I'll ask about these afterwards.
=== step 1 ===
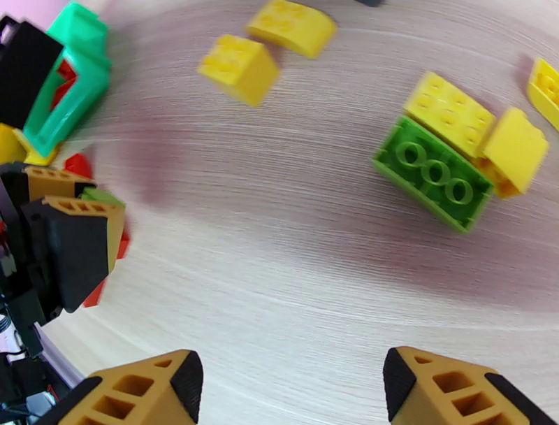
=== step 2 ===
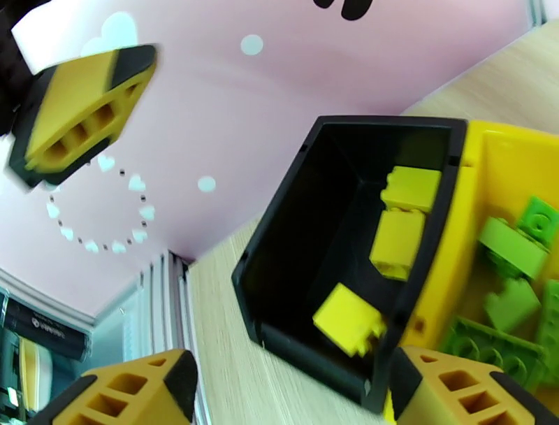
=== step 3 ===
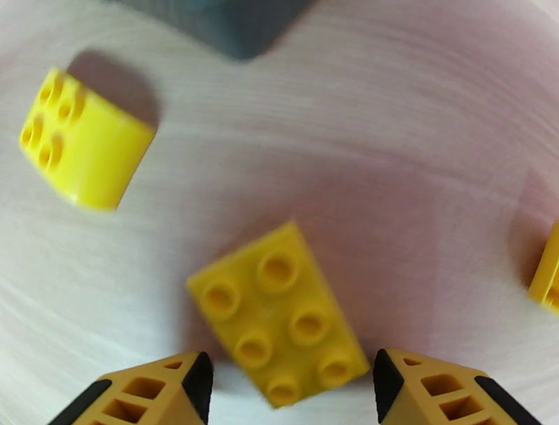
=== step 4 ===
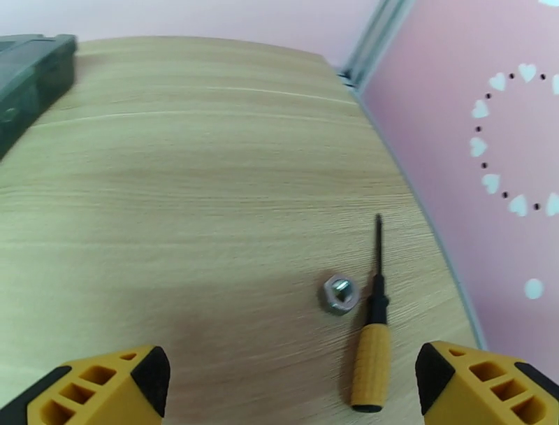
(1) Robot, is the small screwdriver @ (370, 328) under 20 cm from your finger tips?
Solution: Yes
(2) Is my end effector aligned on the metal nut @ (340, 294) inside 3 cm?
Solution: No
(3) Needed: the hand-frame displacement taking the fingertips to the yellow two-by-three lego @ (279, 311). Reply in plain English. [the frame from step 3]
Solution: Estimate: 0.5 cm to the left, 3.2 cm up and 0.4 cm back.
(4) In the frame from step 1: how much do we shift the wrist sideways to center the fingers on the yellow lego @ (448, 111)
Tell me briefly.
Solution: 8.5 cm to the right, roughly.
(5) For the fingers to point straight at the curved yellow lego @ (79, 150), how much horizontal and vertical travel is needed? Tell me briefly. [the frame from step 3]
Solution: Roughly 6.6 cm to the left and 7.2 cm up.
